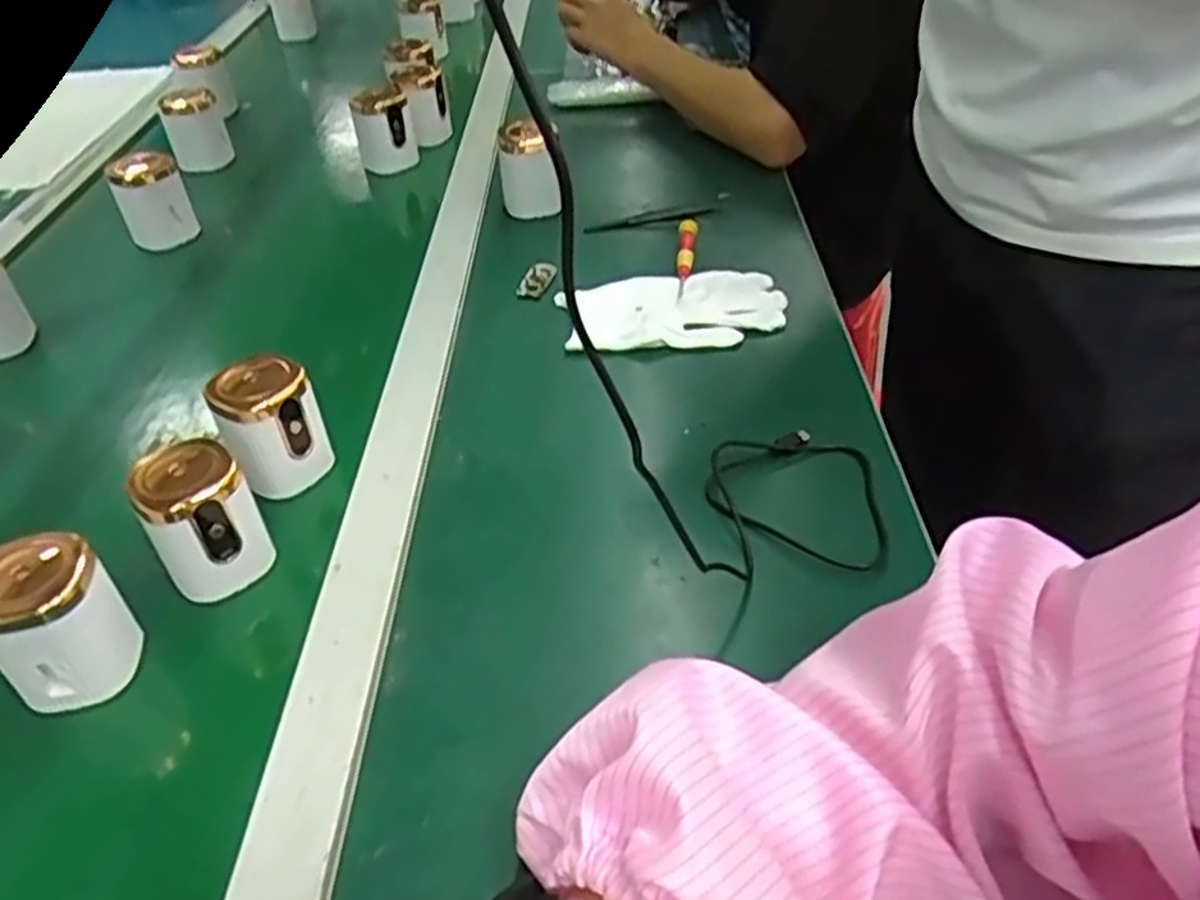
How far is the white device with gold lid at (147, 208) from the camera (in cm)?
81.8
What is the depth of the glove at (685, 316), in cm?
68.0
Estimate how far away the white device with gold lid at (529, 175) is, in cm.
79.8
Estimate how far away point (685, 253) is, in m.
0.710
